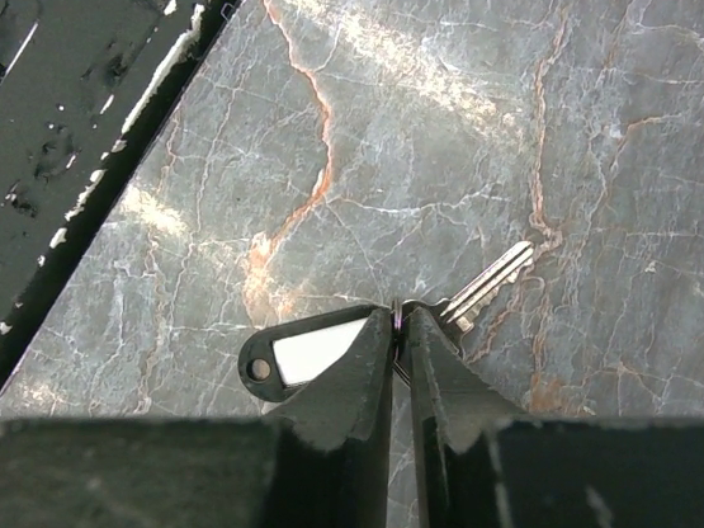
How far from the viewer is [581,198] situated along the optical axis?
149mm

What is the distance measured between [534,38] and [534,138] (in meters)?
0.028

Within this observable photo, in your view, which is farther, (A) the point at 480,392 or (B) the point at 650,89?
(B) the point at 650,89

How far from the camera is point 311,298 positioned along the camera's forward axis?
161mm

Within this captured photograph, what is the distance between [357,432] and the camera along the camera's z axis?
0.229 feet

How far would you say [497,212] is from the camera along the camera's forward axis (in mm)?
153

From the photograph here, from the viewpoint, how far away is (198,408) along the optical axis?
0.551 ft

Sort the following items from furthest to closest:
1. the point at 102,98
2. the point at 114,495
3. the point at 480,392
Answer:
the point at 102,98, the point at 480,392, the point at 114,495

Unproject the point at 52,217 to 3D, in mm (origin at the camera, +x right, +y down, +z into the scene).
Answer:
(-87, -14, 170)

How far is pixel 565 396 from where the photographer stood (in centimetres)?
15.4

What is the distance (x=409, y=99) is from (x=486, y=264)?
0.052m

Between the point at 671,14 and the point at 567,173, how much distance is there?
0.052 meters

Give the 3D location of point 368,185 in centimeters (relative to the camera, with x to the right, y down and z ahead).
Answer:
(0.5, -2.2, 15.7)

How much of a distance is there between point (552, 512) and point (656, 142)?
0.146 m

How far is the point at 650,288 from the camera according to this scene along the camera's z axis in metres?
0.149

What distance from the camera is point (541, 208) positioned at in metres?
0.151

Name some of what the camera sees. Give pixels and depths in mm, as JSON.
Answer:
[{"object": "white label", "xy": [289, 354], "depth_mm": 160}]

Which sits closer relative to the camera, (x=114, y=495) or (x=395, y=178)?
(x=114, y=495)
